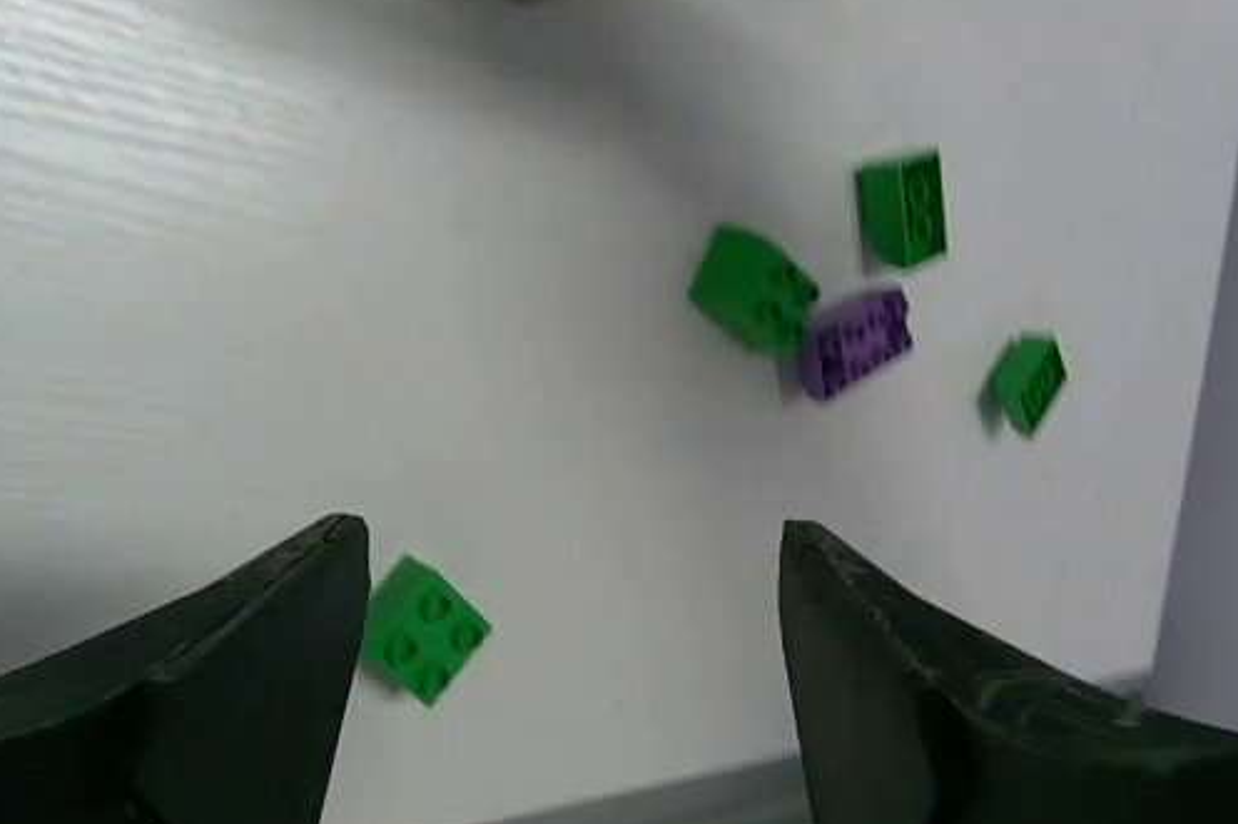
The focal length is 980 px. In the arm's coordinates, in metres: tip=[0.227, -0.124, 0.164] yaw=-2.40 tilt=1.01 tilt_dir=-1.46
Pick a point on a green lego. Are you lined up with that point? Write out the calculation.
Green lego: at (427, 631)
Going straight down, the gripper lands at: (197, 438)
Gap right in the image ≈ 0.058 m
Gap up in the image ≈ -0.063 m
Image right, in the arm's axes = (cos(yaw), sin(yaw)) = (cos(-2.40), sin(-2.40)) = (-0.737, -0.675)
Image up, in the arm's axes = (-sin(yaw), cos(yaw)) = (0.675, -0.737)
Move = gap right · image right + gap up · image up = 0.058 · (-0.737, -0.675) + (-0.063) · (0.675, -0.737) = (-0.085, 0.007) m
New position = tip + move = (0.227, -0.124) + (-0.085, 0.007) = (0.142, -0.117) m
Length of the move = √((-0.085)² + 0.007²) = 0.085 m
Lined up (within 0.02 m)? 0.085 ≥ 0.02, so no
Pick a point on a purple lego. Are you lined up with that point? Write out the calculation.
Purple lego: at (858, 334)
Going straight down, the gripper lands at: (197, 438)
Gap right in the image ≈ 0.264 m
Gap up in the image ≈ 0.022 m
Image right, in the arm's axes = (cos(yaw), sin(yaw)) = (cos(-2.40), sin(-2.40)) = (-0.737, -0.675)
Image up, in the arm's axes = (-sin(yaw), cos(yaw)) = (0.675, -0.737)
Move = gap right · image right + gap up · image up = 0.264 · (-0.737, -0.675) + 0.022 · (0.675, -0.737) = (-0.180, -0.194) m
New position = tip + move = (0.227, -0.124) + (-0.180, -0.194) = (0.047, -0.318) m
Length of the move = √((-0.180)² + (-0.194)²) = 0.265 m
Lined up (within 0.02 m)? 0.265 ≥ 0.02, so no
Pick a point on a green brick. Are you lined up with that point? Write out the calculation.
Green brick: at (897, 195)
Going straight down, the gripper lands at: (197, 438)
Gap right in the image ≈ 0.283 m
Gap up in the image ≈ 0.081 m
Image right, in the arm's axes = (cos(yaw), sin(yaw)) = (cos(-2.40), sin(-2.40)) = (-0.737, -0.675)
Image up, in the arm's axes = (-sin(yaw), cos(yaw)) = (0.675, -0.737)
Move = gap right · image right + gap up · image up = 0.283 · (-0.737, -0.675) + 0.081 · (0.675, -0.737) = (-0.154, -0.251) m
New position = tip + move = (0.227, -0.124) + (-0.154, -0.251) = (0.073, -0.375) m
Length of the move = √((-0.154)² + (-0.251)²) = 0.294 m
Lined up (within 0.02 m)? 0.294 ≥ 0.02, so no
